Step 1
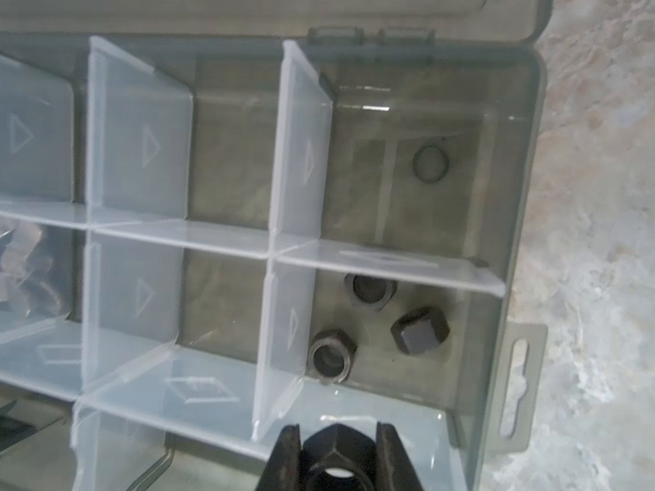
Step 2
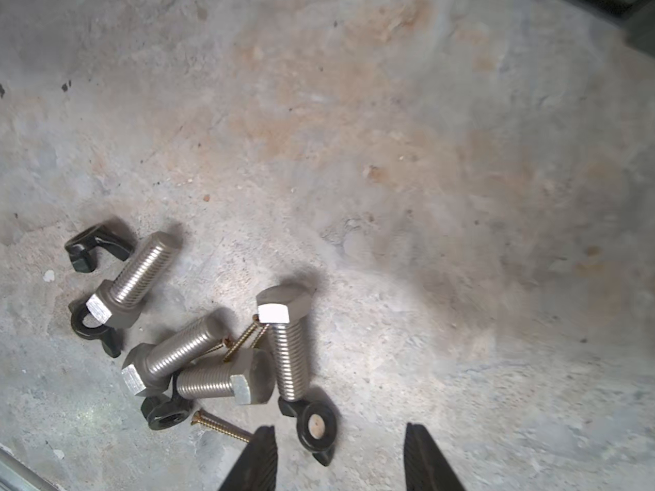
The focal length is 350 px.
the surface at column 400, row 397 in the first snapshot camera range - 16.2 cm
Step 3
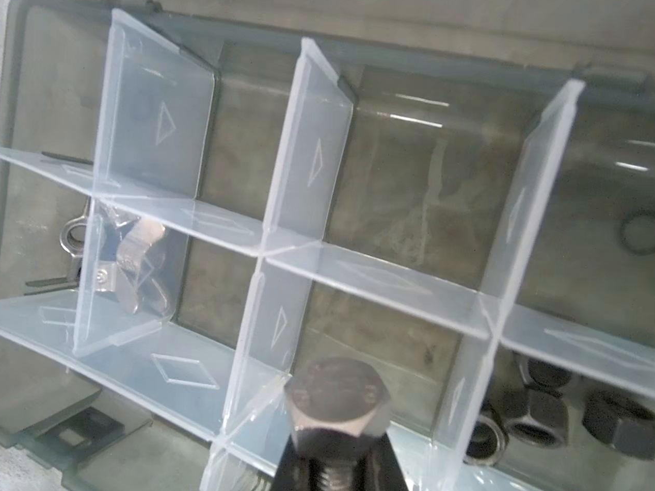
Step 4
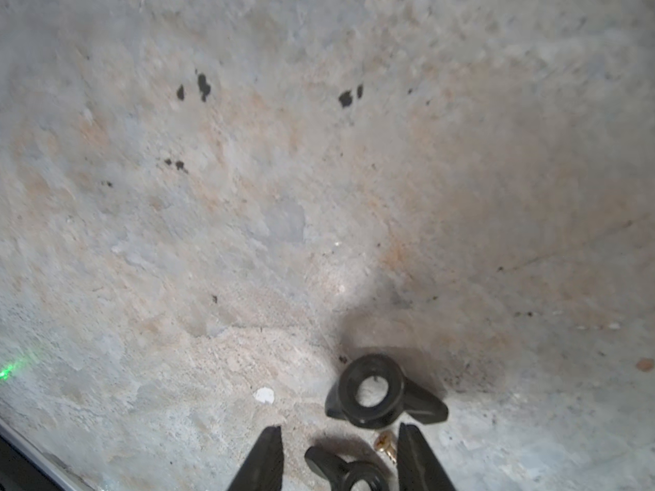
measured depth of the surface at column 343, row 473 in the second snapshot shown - 18.0 cm
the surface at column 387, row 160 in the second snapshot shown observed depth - 15.5 cm
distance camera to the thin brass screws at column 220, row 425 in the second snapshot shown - 19.7 cm
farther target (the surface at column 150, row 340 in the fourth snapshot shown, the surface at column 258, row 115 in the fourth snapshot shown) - the surface at column 150, row 340 in the fourth snapshot shown
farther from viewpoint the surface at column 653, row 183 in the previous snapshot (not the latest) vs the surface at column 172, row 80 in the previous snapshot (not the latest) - the surface at column 172, row 80 in the previous snapshot (not the latest)
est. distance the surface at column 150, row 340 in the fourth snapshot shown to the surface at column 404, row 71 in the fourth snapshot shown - 13.6 cm
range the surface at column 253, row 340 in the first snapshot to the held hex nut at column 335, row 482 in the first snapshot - 10.1 cm
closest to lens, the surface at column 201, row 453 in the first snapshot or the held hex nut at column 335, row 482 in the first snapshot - the held hex nut at column 335, row 482 in the first snapshot
